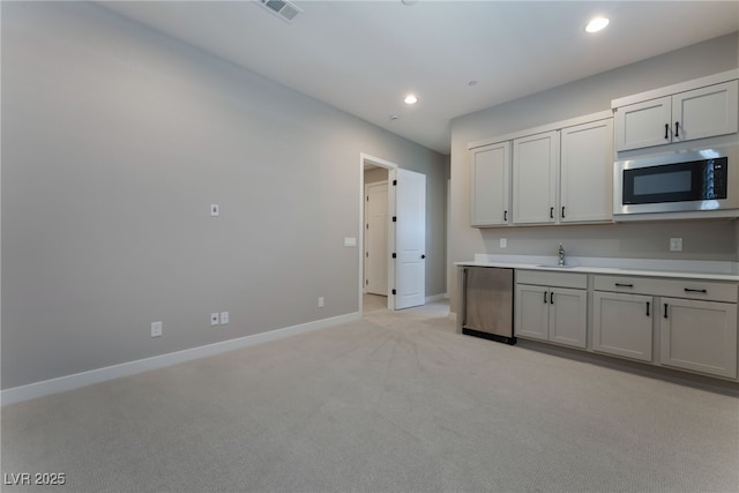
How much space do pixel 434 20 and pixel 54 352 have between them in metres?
3.87

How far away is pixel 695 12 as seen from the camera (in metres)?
2.39

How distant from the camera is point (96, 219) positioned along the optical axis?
7.97 ft

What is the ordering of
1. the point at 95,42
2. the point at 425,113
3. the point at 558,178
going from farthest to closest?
the point at 425,113 → the point at 558,178 → the point at 95,42

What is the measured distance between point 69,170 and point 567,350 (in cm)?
462

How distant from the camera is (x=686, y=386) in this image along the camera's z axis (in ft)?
8.04

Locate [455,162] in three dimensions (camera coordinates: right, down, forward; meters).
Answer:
(1.24, -1.22, 4.48)

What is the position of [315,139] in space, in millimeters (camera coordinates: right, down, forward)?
(-684, -1367, 3947)

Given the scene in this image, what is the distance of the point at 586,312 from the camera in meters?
2.89

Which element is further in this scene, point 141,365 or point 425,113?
point 425,113

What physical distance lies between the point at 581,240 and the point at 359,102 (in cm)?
310

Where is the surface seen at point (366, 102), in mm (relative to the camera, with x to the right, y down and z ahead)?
(-37, -1861, 3996)

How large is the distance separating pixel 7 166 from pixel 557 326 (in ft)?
15.1

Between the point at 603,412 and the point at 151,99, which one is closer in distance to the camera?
the point at 603,412

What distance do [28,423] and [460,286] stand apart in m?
3.77

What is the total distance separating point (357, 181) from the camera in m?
4.48

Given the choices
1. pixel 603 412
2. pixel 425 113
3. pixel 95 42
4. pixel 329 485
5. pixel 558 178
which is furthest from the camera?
pixel 425 113

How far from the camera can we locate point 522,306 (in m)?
3.31

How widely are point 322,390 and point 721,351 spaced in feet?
9.69

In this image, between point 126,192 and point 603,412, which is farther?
point 126,192

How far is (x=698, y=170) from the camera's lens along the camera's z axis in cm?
250

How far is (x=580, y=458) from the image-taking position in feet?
5.20

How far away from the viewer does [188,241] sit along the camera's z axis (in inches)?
114
